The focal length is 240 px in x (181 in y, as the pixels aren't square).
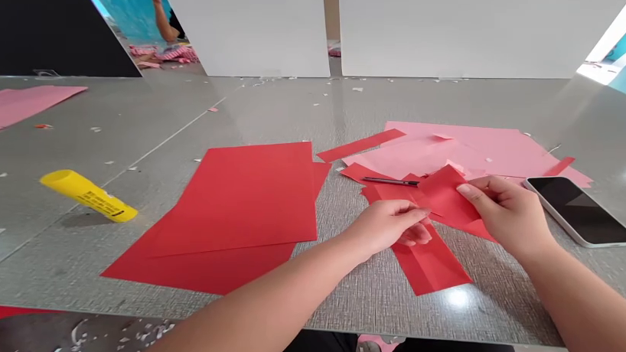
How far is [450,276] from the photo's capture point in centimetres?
24.9

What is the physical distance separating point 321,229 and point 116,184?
38.2 cm

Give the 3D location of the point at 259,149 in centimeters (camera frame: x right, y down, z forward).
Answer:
(-10.7, -7.3, 52.4)

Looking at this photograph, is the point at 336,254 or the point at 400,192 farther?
the point at 400,192

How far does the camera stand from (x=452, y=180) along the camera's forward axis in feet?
0.79

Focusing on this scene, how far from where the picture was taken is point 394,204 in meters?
0.26

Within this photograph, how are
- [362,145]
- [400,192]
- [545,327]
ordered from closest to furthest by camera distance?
1. [545,327]
2. [400,192]
3. [362,145]

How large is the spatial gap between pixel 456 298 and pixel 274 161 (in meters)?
0.40

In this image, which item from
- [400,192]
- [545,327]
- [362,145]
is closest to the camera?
[545,327]

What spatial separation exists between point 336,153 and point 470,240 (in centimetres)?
30.4

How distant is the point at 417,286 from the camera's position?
0.808ft

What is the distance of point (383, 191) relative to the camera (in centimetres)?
36.8

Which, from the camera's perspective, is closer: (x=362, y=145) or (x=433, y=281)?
(x=433, y=281)

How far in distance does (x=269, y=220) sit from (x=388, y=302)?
0.20 meters

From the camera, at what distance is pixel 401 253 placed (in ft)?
0.92

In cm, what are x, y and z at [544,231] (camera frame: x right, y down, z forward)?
(20.9, 6.6, 18.4)

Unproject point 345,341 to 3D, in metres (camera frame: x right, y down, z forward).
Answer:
(0.066, 0.453, 0.474)

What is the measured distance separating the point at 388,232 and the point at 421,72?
82.5 cm

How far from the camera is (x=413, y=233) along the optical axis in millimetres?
264

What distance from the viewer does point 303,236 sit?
1.065 feet

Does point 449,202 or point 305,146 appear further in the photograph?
point 305,146

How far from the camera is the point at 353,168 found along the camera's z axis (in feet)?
1.41

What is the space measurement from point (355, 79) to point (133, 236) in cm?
85.0
